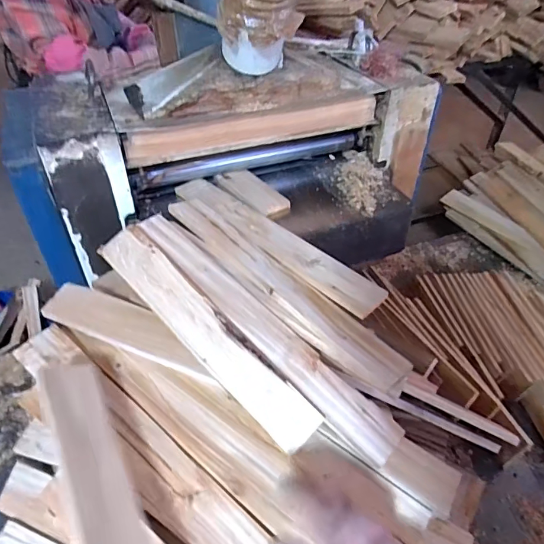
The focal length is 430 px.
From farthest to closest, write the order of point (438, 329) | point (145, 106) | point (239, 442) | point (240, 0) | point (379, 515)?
point (438, 329), point (145, 106), point (240, 0), point (239, 442), point (379, 515)

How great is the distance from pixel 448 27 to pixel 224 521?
141.2cm

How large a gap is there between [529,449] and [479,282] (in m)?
0.39

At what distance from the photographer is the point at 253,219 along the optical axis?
823mm

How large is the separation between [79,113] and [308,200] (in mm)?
460

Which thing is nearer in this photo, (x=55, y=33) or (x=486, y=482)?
(x=486, y=482)

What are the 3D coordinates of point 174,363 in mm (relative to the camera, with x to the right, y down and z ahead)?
(-143, 135, 637)

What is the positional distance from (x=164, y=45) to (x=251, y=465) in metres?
0.82

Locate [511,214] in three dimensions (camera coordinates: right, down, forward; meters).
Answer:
(0.648, -0.155, 1.178)

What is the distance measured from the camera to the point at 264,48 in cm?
73.6

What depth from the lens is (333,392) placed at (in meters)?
0.59

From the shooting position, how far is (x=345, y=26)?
1206 mm

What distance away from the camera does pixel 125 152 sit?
782mm

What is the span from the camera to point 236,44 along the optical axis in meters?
0.74

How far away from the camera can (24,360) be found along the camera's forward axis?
607 millimetres

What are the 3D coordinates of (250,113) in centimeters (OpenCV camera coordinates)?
(-4.1, -30.0, 82.4)

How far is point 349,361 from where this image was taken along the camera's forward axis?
614 mm

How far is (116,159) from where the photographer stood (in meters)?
0.76

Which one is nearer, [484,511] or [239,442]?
[239,442]

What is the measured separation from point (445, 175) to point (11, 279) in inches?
86.35

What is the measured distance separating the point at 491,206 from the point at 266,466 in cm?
100.1

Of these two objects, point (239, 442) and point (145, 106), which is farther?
point (145, 106)

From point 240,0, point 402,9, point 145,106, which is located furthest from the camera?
point 402,9
